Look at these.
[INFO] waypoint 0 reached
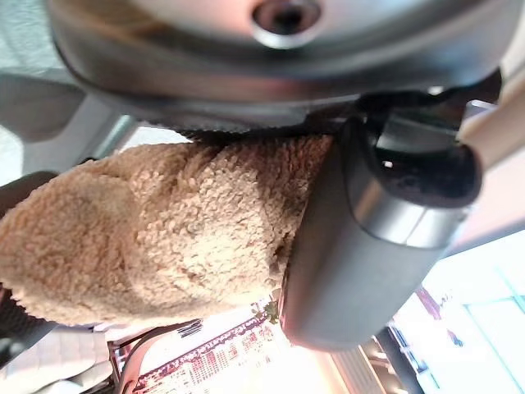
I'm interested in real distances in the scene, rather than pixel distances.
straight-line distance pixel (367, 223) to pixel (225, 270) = 2 inches
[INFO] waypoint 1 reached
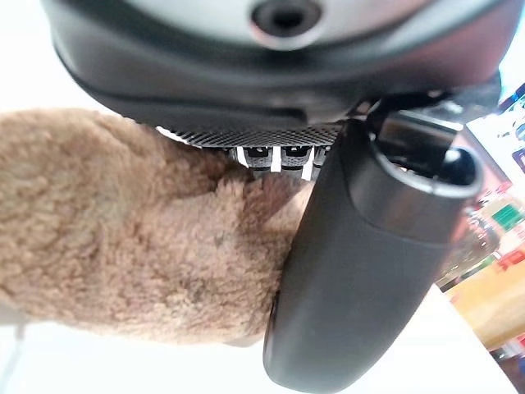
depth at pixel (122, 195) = 3 inches
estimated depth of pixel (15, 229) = 3 inches
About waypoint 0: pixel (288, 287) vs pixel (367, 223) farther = pixel (288, 287)
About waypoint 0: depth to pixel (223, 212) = 3 inches
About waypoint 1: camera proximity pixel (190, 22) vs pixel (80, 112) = pixel (190, 22)
